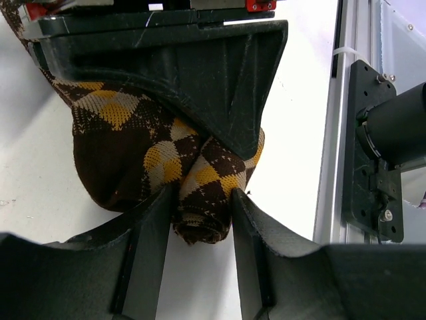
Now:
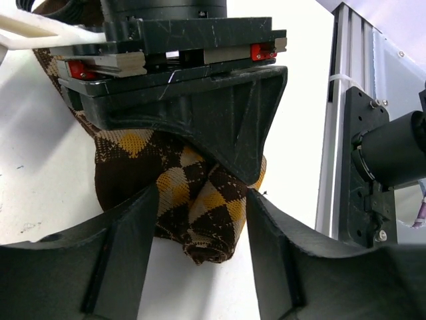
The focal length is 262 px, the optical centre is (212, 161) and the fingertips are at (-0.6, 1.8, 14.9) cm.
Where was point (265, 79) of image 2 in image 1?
[262, 34]
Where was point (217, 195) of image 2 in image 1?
[210, 169]
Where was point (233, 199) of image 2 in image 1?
[228, 174]
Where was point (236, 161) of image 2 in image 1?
[231, 132]
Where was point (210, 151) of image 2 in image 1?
[201, 118]
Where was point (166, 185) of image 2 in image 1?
[156, 159]
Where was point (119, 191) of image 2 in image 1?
[102, 167]
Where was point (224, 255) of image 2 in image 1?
[218, 234]
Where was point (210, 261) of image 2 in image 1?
[203, 242]
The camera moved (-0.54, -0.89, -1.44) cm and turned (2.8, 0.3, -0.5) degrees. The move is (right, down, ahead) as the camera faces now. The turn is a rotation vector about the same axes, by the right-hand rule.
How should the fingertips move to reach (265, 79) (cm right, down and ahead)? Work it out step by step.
In image 1: (262, 34)
Lens distortion: small
With the camera's turn undone = (262, 34) rotated by (-2.8, -0.3, 0.5) degrees = (261, 50)
Disparity in y = 50 - 79 = -29 px
Pixels from centre = 50 - 161 = -111 px
Depth = (focal length * move down - pixels from centre * move ahead) / disparity = (262 * (-0.89) - (-111) * (-1.44)) / (-29) = (-233.18 - 159.84) / (-29) = -393.02 / (-29) = 13.6 cm
Right of the camera = (x - centre x) * depth / focal length = (265 - 212) * 13.6 / 262 = 2.8 cm
Down from the camera = (y - centre y) * depth / focal length = (79 - 161) * 13.6 / 262 = -4.3 cm
From the fingertips = (right, down, depth) - fingertips = (2.8, -4.3, 13.6) - (-0.6, 1.8, 14.9) = (3.4, -6.1, -1.3) cm
If I closed now, would that point be between the fingertips? no
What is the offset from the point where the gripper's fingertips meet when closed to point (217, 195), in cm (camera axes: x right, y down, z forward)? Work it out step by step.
In image 1: (210, 169)
Lens distortion: small
With the camera's turn undone = (210, 169) rotated by (-2.8, -0.3, 0.5) degrees = (208, 182)
Disparity in y = 182 - 195 = -13 px
Pixels from centre = 182 - 161 = 21 px
Depth = (focal length * move down - pixels from centre * move ahead) / disparity = (262 * (-0.89) - 21 * (-1.44)) / (-13) = (-233.18 - (-30.24)) / (-13) = -202.94 / (-13) = 15.6 cm
Right of the camera = (x - centre x) * depth / focal length = (217 - 212) * 15.6 / 262 = 0.3 cm
Down from the camera = (y - centre y) * depth / focal length = (195 - 161) * 15.6 / 262 = 2.0 cm
From the fingertips = (right, down, depth) - fingertips = (0.3, 2.0, 15.6) - (-0.6, 1.8, 14.9) = (0.9, 0.2, 0.7) cm
If I closed now, would that point be between the fingertips? yes
